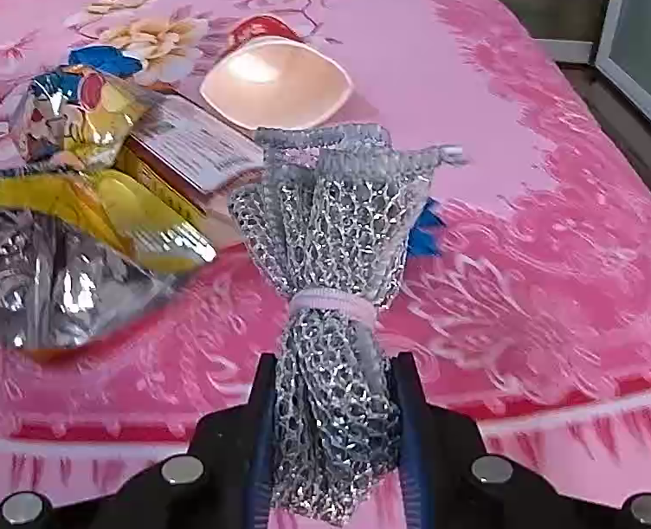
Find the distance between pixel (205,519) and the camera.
73 millimeters
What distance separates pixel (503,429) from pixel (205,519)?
137 millimeters
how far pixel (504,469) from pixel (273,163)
102 millimeters
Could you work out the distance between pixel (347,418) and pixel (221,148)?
168 millimeters
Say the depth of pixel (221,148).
238 millimeters
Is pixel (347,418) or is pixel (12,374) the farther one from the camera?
Pixel (12,374)
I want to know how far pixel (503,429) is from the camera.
180 millimeters
